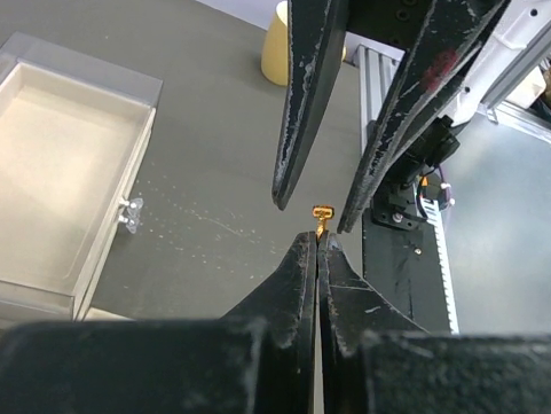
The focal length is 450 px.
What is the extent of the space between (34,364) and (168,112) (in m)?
0.562

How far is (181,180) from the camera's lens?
0.520m

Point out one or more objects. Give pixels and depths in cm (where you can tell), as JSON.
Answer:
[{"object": "beige drawer box", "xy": [41, 192], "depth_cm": 40.4}, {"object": "small gold-orange ring", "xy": [323, 213]}]

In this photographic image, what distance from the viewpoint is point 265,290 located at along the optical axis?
3.80 inches

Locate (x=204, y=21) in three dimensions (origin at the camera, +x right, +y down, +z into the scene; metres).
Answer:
(-0.112, -0.294, 0.705)

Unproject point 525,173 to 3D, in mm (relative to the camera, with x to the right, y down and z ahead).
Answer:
(470, -62, 799)

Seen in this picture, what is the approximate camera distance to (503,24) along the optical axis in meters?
0.428

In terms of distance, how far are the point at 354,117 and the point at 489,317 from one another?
1.163 ft

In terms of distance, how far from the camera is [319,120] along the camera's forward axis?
0.506 ft

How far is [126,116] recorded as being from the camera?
0.476m

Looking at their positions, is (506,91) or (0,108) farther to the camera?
(506,91)

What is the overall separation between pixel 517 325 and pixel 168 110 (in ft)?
1.755

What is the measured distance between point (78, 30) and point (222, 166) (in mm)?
269

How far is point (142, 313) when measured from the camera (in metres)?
0.424

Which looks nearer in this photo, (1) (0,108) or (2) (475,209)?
(1) (0,108)

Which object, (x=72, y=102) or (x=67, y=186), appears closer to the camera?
(x=67, y=186)

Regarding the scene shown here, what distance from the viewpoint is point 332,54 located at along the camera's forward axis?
0.462 ft

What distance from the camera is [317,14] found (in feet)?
0.404
